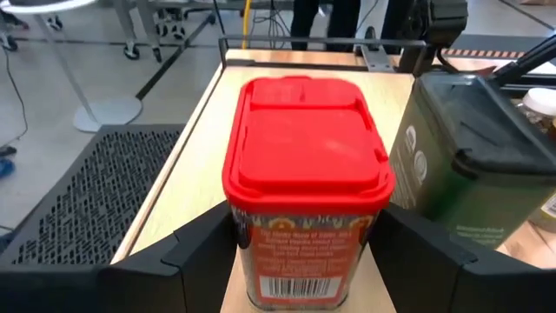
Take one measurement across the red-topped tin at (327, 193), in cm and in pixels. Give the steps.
True span ≈ 4.6 cm
Endpoints: (224, 193), (392, 193)
Apparent span = 392 - 224 = 168 px
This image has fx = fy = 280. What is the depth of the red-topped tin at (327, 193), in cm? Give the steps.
Distance = focal length * true span / apparent span = 280 * 4.6 / 168 = 7.7 cm
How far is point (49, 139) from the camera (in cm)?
159.0
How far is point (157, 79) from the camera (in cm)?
211.4
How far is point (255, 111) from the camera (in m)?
0.093
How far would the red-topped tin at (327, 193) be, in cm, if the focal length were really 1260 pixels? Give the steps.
Distance = focal length * true span / apparent span = 1260 * 4.6 / 168 = 34.5 cm
